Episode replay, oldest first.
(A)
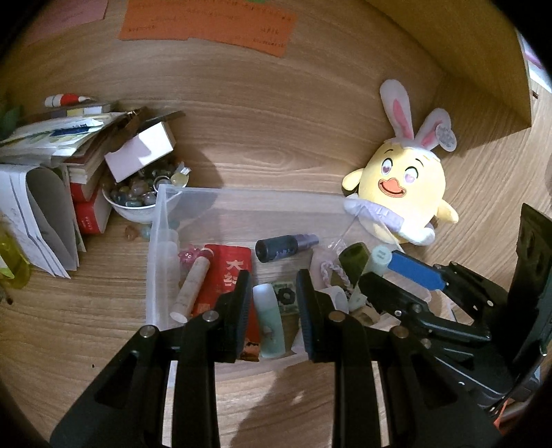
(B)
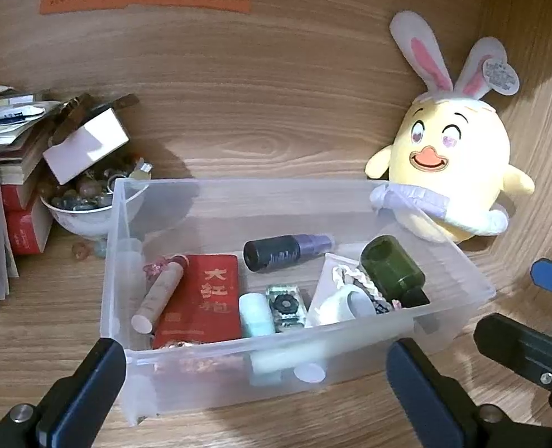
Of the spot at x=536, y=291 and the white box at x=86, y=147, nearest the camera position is the white box at x=86, y=147.
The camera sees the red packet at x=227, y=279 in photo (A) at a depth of 201 millimetres.
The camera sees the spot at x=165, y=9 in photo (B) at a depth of 270 millimetres.
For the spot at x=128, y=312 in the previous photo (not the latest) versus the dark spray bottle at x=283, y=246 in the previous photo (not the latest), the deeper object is the dark spray bottle at x=283, y=246 in the previous photo (not the latest).
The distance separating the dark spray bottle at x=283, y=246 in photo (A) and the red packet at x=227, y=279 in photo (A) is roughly 72 millimetres.
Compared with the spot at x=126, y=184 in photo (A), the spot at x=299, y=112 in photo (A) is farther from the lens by 88 millimetres.
